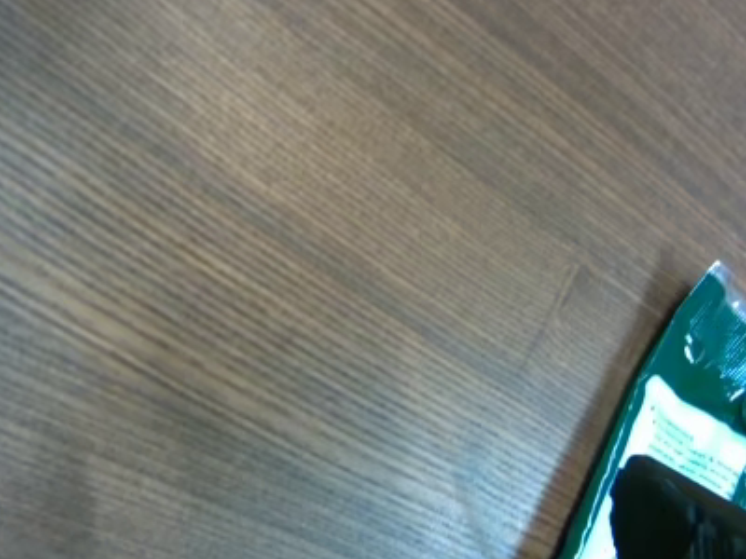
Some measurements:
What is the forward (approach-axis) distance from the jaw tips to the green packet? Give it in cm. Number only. 10.7
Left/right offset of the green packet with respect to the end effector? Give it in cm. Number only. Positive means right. 15.9
